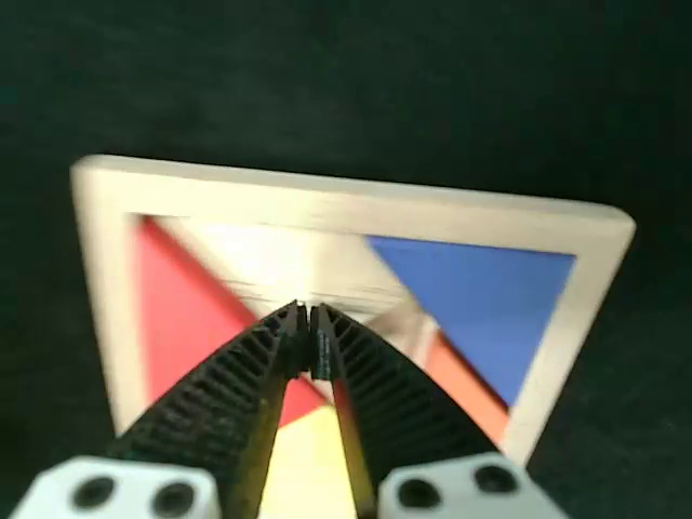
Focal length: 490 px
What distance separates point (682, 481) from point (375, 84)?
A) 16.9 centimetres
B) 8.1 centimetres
A)
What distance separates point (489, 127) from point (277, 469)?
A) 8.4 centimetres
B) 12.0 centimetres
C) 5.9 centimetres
B)
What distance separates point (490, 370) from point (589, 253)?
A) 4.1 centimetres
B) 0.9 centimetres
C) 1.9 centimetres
A)
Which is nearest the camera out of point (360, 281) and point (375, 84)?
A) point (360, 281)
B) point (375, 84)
B)
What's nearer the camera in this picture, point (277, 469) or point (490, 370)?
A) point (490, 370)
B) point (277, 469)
A)
